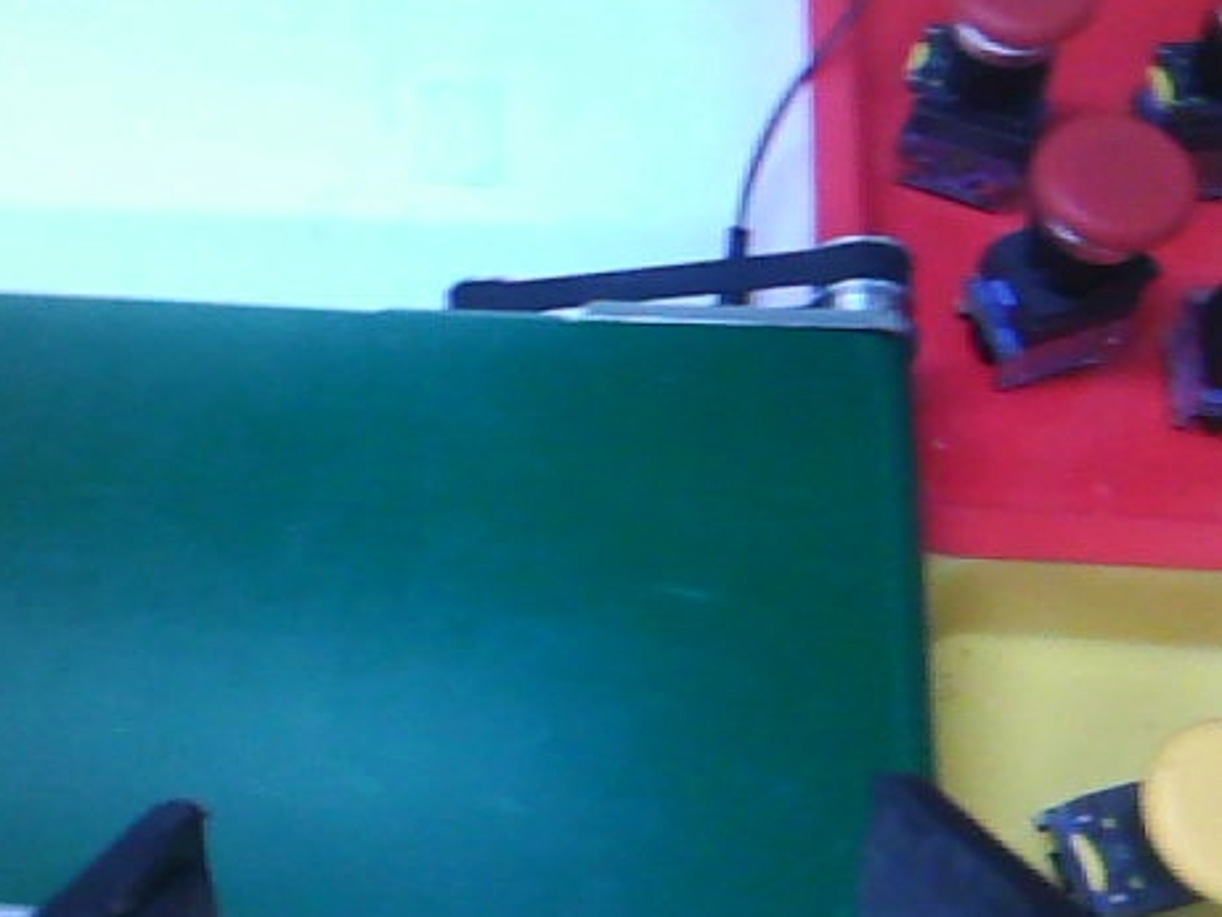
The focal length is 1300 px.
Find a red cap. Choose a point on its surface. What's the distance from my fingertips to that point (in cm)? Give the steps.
Where the fingertips would meet: at (560, 892), depth ≈ 11.7 cm
Red cap: at (1109, 178), depth ≈ 31.7 cm
Forward = object depth - fingertip depth = 31.7 - 11.7 = 20.0 cm
Right of the fingertips ≈ 13.7 cm
Down from the fingertips ≈ -11.7 cm
Distance = sqrt(forward^2 + right^2 + down^2) = sqrt(20.0^2 + 13.7^2 + (-11.7)^2) = 26.9 cm
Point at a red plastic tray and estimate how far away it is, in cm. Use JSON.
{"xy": [1056, 470], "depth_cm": 37.1}
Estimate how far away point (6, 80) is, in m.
0.443
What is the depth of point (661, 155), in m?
0.421
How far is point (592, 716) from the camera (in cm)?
28.1
